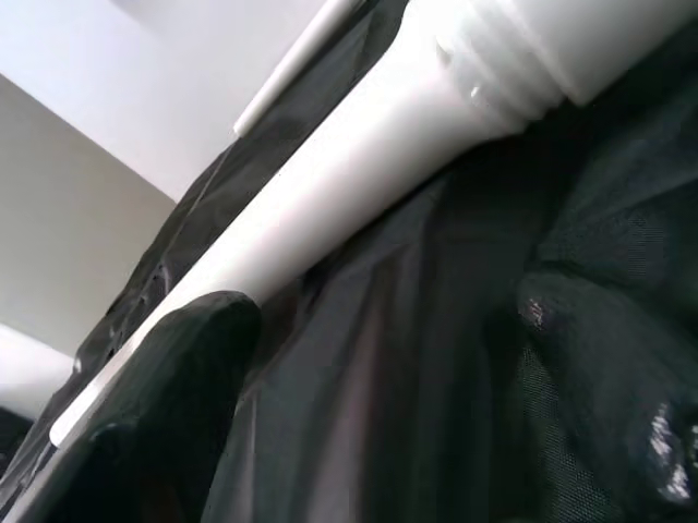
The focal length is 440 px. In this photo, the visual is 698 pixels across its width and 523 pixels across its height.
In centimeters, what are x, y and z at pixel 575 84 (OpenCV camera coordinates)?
(4.2, -3.3, 8.3)

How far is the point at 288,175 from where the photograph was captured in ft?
0.391

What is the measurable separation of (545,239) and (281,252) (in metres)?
0.069

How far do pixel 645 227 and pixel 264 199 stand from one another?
0.092m

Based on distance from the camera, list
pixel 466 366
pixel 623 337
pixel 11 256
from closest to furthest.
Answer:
pixel 623 337 → pixel 466 366 → pixel 11 256

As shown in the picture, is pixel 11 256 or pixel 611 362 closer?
pixel 611 362

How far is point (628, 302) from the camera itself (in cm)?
7.1

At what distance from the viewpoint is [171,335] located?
0.237 ft

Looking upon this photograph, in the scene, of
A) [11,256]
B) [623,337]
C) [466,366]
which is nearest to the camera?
[623,337]

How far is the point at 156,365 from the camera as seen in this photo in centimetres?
6.5

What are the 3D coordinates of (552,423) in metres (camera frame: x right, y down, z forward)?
(0.038, 0.031, 0.082)

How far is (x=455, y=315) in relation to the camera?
10.5cm

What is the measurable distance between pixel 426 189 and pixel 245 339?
0.060 metres

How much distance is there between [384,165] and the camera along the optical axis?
10.3 cm

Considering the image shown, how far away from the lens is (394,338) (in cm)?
10.9

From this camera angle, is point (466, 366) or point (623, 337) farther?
point (466, 366)

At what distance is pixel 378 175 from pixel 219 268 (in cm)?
6.3

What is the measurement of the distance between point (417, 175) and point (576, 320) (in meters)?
0.050

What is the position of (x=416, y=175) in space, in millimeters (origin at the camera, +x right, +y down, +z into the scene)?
(16, -20, 107)

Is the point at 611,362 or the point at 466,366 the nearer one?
the point at 611,362

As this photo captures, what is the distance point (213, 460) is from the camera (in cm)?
7.5

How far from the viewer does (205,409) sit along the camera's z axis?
0.234 ft

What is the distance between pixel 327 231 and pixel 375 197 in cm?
1.7
